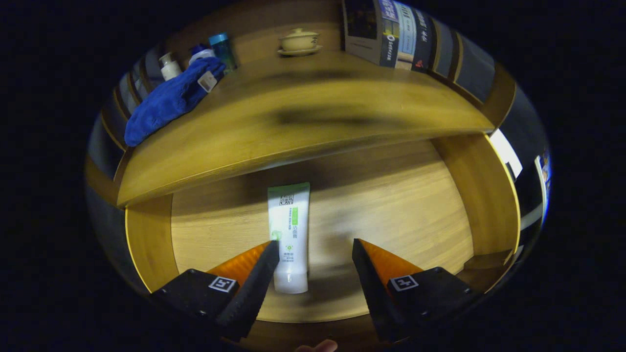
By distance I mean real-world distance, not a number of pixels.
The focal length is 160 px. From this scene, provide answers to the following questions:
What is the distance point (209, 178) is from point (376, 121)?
14.1 centimetres

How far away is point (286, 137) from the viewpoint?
0.356 feet

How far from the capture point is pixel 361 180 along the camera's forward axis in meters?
0.200

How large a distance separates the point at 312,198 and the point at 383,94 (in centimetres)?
16.0

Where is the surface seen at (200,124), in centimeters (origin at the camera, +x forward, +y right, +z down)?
(12.6, -12.5, -7.1)

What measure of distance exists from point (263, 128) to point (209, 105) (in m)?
0.118

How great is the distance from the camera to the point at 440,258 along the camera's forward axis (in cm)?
15.5

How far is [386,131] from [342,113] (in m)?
0.038

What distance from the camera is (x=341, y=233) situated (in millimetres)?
181

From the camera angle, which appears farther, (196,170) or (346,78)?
(346,78)

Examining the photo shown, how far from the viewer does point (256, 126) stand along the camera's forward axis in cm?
11.5

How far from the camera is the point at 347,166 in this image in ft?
0.675

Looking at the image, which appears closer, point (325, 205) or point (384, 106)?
point (384, 106)

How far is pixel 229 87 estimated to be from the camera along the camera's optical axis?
0.550 feet

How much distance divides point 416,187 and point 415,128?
117mm

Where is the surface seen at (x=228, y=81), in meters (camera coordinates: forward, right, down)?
(0.185, -0.151, -0.196)

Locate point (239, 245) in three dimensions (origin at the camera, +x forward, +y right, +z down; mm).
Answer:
(179, -103, 96)

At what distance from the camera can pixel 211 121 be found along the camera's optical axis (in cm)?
12.7

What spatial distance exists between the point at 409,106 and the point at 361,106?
55mm

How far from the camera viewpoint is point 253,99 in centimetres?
13.7

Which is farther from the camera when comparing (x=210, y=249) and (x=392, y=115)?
(x=210, y=249)
